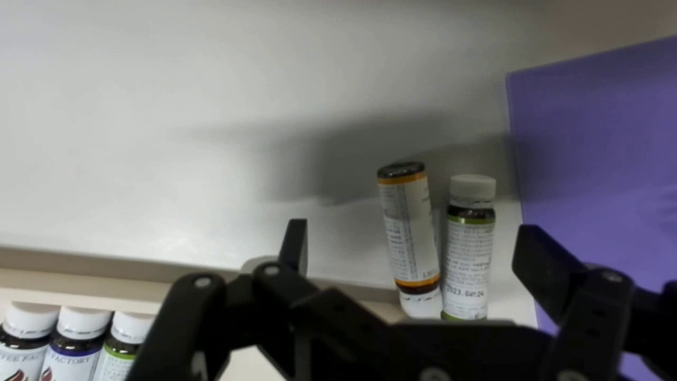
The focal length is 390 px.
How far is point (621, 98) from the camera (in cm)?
20.7
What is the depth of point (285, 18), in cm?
18.7
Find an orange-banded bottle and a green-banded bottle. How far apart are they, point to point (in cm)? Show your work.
Orange-banded bottle: pixel (408, 228), depth ≈ 18.7 cm
Green-banded bottle: pixel (469, 259), depth ≈ 19.2 cm
Difference in the image plane ≈ 3.5 cm
Depth difference = 19.2 - 18.7 = 0.5 cm
Straight-line distance = √(difference in the image plane² + depth difference²) = √(3.5² + 0.5²) = 3.5 cm
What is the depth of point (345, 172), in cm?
20.4
